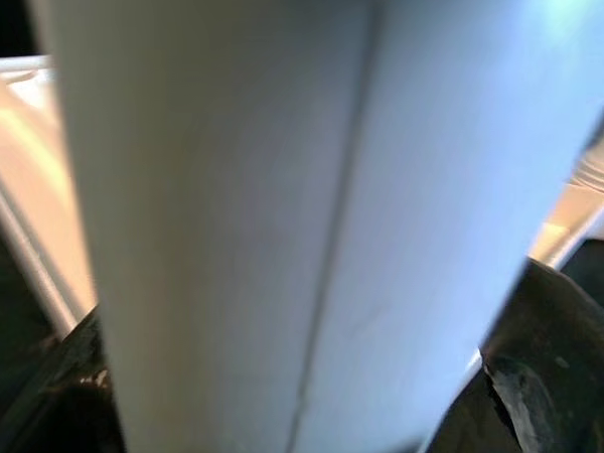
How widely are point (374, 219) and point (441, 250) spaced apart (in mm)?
12

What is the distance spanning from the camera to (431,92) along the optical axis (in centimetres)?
4.4

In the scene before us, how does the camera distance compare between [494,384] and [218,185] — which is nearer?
[218,185]

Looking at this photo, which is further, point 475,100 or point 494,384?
point 494,384

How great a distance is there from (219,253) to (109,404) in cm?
3.1

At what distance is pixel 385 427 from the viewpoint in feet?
0.204

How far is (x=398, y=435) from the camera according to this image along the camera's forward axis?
64 mm

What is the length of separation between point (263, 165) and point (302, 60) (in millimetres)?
12

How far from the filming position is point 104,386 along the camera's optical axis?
58mm

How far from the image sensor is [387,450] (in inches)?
2.52

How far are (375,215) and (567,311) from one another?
0.125ft

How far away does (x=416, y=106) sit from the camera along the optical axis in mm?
45

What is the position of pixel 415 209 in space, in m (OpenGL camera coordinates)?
(0.014, 0.002, -0.050)

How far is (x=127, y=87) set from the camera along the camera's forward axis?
0.193ft

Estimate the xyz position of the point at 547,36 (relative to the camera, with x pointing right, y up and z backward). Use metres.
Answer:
(0.029, 0.022, -0.048)

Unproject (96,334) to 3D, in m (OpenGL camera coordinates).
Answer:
(-0.032, -0.017, -0.062)

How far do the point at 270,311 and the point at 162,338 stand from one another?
1.7cm

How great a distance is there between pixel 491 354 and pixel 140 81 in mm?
73

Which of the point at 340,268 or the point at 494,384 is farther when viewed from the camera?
the point at 494,384

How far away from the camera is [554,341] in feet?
0.208

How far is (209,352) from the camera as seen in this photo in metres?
0.055
